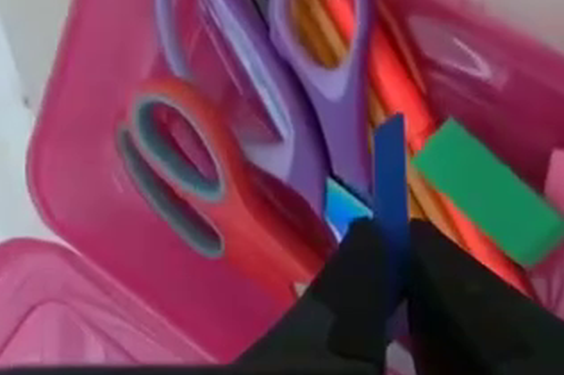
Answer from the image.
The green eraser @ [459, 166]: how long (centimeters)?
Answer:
Approximately 5 cm.
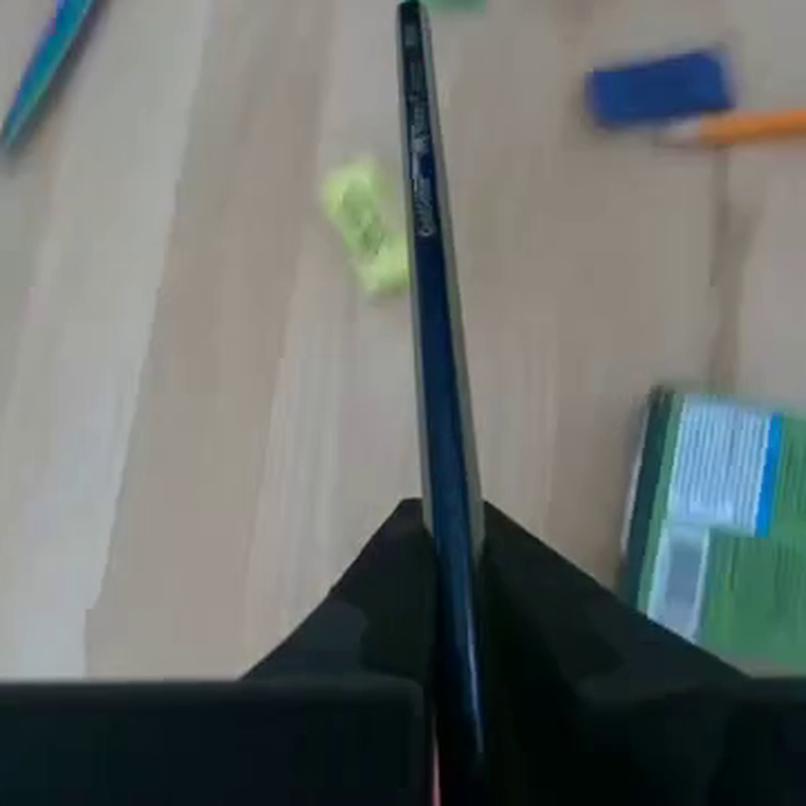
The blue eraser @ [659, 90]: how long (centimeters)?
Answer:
Approximately 5 cm.
